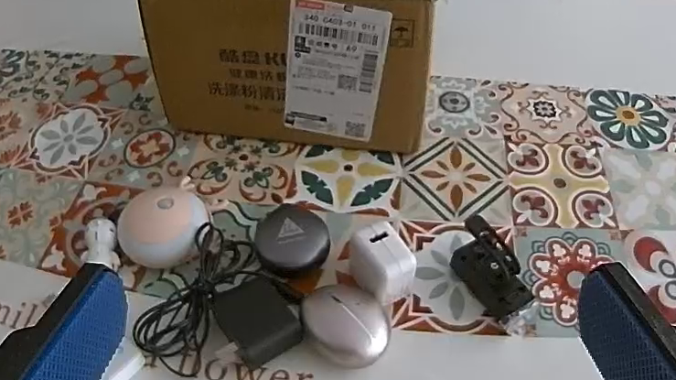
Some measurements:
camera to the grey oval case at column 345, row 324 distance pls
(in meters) 0.330 m.
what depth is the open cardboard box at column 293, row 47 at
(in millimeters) 427 mm.
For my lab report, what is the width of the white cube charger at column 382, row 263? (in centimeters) 5.4 cm.
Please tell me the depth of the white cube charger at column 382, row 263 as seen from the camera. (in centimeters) 34.7 cm.
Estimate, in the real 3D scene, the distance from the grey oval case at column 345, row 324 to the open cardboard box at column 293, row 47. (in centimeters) 20.8 cm.
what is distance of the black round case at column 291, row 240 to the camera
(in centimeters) 38.3 cm.
